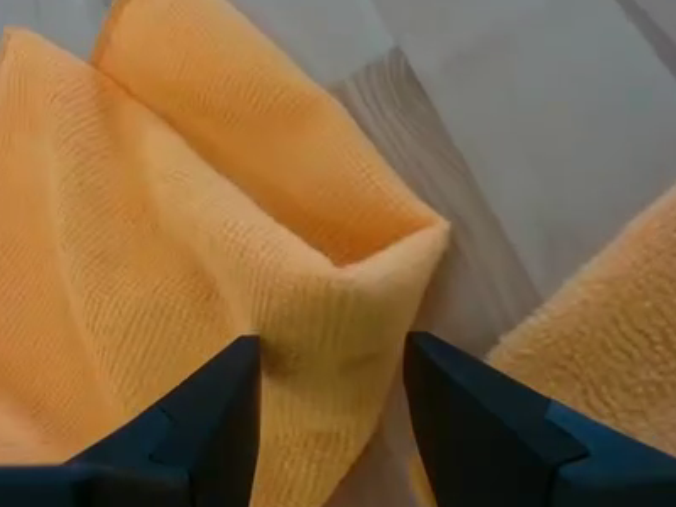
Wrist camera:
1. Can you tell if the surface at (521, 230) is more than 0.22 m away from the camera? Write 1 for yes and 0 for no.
0
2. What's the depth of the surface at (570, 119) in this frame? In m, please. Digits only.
0.124
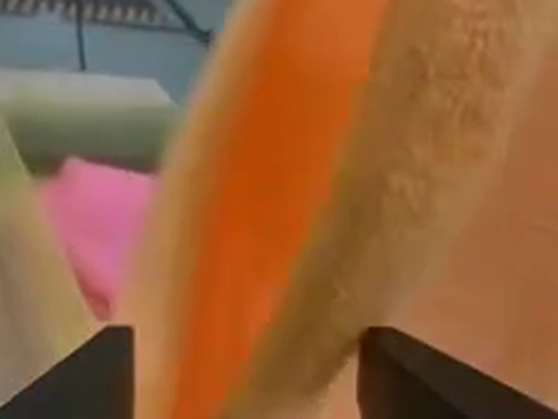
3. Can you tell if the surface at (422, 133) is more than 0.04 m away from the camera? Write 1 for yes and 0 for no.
1
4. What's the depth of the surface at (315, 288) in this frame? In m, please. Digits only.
0.102
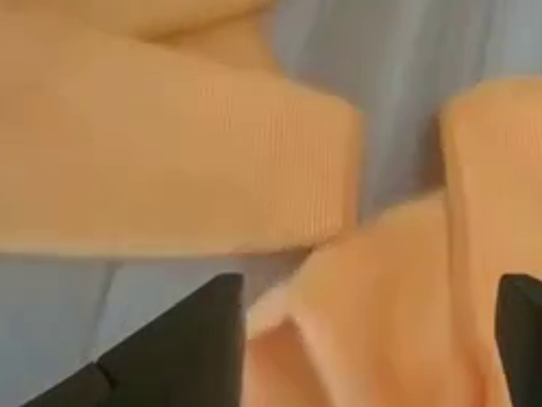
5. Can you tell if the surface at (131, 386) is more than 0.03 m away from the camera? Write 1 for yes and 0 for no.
1
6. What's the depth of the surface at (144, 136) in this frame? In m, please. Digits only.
0.259
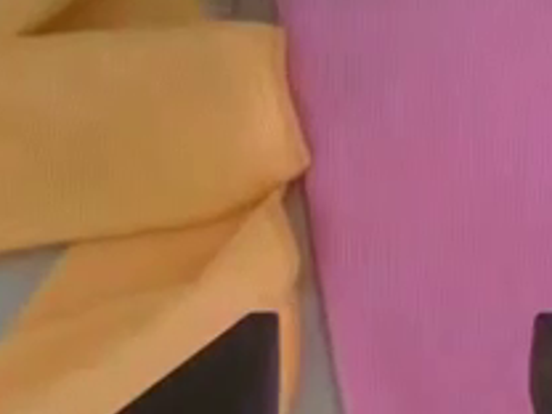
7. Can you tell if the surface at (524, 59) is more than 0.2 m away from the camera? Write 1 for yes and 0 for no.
1
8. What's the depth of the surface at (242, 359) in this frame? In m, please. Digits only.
0.090
